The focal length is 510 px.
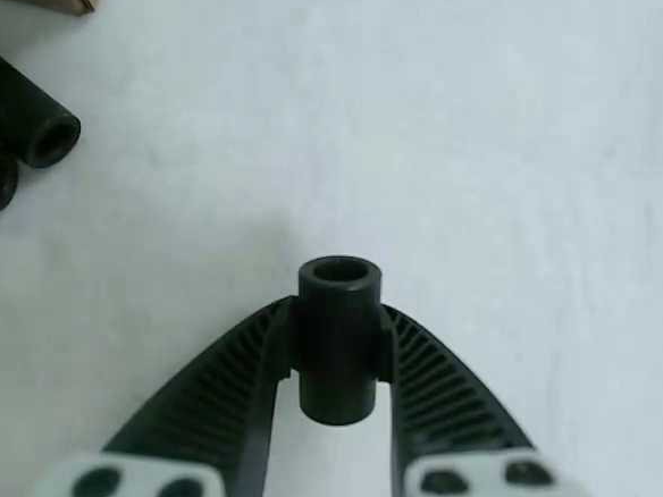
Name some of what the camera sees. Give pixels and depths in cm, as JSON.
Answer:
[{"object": "slippery-looking sleeve", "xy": [340, 288], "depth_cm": 11.2}]

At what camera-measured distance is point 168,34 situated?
0.157 meters

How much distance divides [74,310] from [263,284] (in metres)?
0.052

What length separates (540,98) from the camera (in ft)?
0.526

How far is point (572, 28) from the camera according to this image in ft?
0.538

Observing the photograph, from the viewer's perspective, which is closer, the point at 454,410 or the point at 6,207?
the point at 454,410

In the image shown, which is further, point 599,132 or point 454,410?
point 599,132

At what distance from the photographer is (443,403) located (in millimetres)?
92

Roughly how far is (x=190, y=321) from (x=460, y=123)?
0.100 metres

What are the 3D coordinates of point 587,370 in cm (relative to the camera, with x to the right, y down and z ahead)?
(7.6, 3.6, 15.0)

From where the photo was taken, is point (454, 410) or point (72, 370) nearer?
point (454, 410)

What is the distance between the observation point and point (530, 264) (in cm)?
15.3

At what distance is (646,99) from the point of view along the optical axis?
16.2 cm

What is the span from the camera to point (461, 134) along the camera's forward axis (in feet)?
0.517

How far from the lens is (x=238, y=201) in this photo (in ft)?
0.497

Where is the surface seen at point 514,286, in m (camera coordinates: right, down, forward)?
(0.055, 0.011, 0.152)

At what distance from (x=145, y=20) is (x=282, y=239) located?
0.079 metres

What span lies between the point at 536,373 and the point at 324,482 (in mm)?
68
